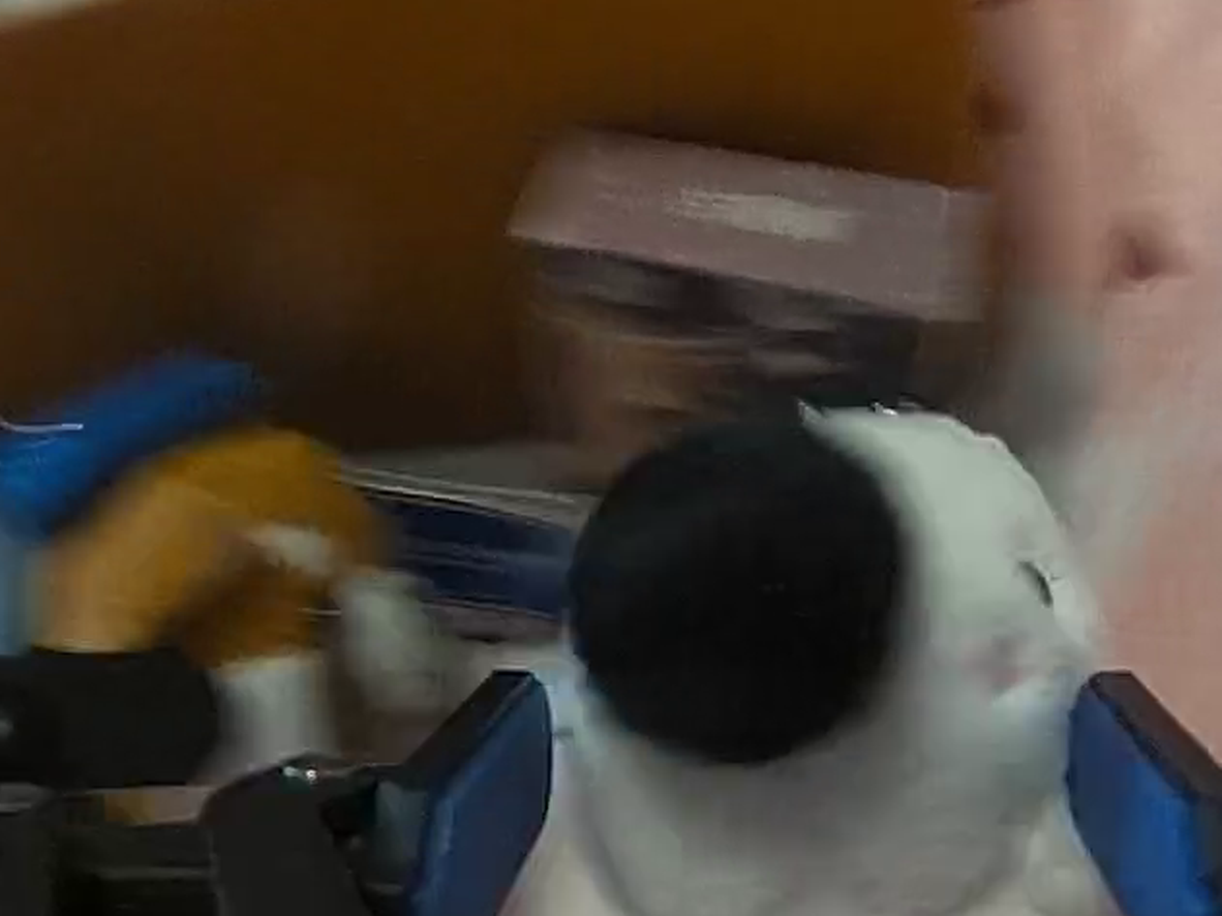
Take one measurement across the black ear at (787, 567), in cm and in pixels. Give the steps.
True size ≈ 3.2 cm
Edge pixels: (585, 669), (898, 513)
Size in the image = √((898 − 585)² + (669 − 513)²) = 350 px
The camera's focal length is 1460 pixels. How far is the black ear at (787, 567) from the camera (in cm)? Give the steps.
Distance from the camera = focal length × true size ÷ size in the image = 1460 × 3.2 ÷ 350 = 13.3 cm
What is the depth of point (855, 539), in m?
0.131
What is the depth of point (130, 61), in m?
0.187
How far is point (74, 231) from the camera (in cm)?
21.5
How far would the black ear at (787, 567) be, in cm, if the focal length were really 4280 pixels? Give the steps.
Distance from the camera = focal length × true size ÷ size in the image = 4280 × 3.2 ÷ 350 = 39.1 cm
